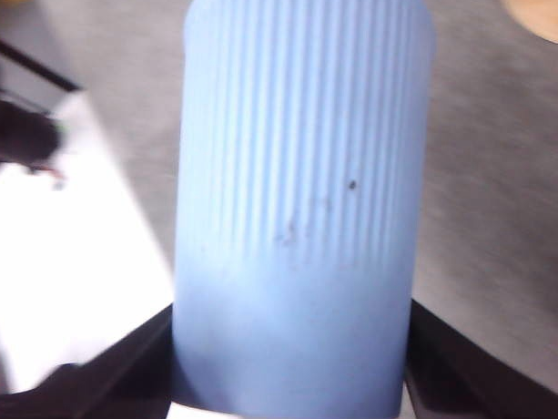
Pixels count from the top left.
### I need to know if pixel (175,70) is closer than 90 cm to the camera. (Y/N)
Y

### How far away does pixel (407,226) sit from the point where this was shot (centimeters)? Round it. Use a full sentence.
The distance from the camera to pixel (407,226) is 9 cm.

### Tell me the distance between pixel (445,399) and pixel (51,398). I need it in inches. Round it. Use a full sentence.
From pixel (445,399) to pixel (51,398) it is 3 in.

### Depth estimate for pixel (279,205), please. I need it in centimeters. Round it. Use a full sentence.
Relative to the camera, pixel (279,205) sits at a depth of 8 cm.

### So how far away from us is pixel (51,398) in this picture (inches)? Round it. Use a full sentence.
Seen from the camera, pixel (51,398) lies at a depth of 3 in.

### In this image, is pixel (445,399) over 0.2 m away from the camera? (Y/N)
N

